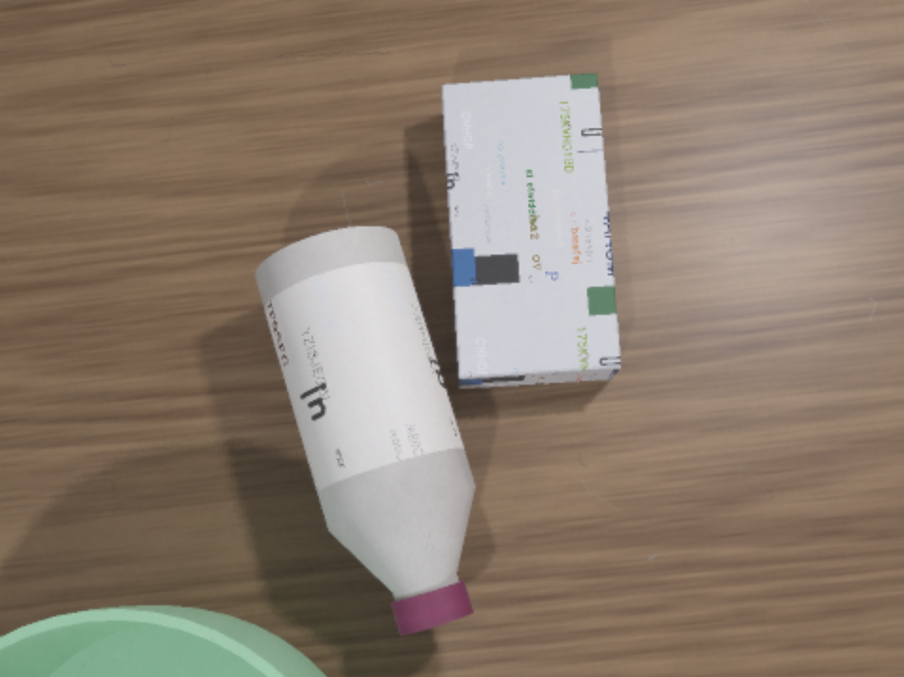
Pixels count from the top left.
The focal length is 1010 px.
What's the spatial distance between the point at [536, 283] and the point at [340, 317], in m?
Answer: 0.084
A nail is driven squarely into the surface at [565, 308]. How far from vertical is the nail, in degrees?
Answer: 0
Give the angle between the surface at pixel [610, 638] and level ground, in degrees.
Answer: 0
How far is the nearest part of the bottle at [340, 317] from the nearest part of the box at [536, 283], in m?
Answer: 0.007
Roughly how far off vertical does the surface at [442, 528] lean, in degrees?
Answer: 44
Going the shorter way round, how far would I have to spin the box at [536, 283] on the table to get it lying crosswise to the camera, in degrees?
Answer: 87
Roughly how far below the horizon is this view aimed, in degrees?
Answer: 78
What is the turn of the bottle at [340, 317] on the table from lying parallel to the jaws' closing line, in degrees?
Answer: 74
